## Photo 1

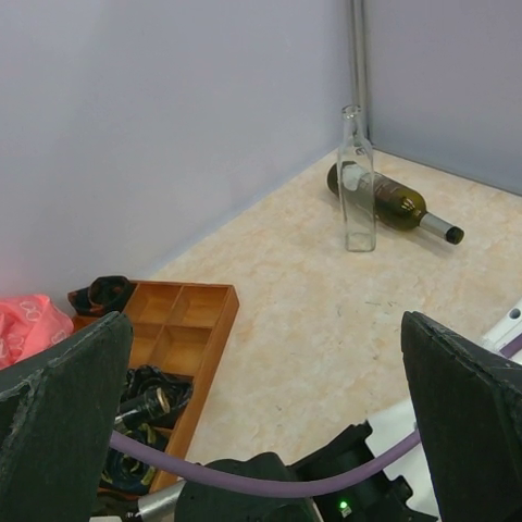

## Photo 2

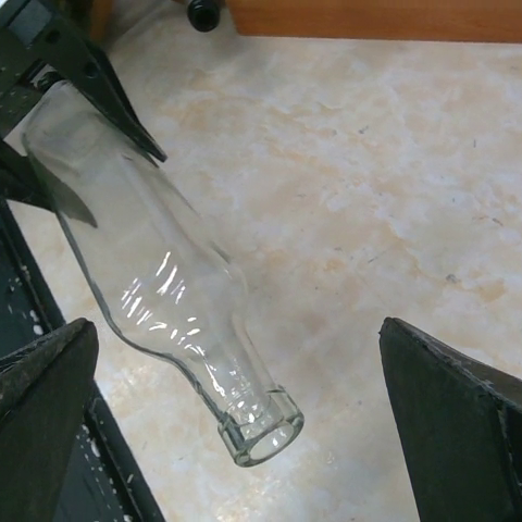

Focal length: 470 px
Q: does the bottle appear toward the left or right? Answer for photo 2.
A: left
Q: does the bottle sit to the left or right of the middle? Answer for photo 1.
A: right
